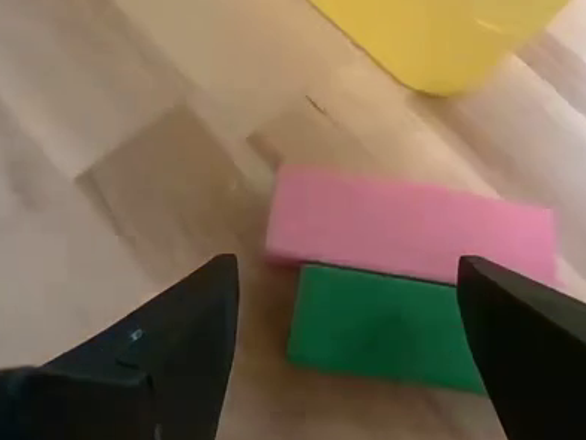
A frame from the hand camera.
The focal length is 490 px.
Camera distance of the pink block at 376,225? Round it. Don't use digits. Five inches.
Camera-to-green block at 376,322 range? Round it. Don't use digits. Four inches.
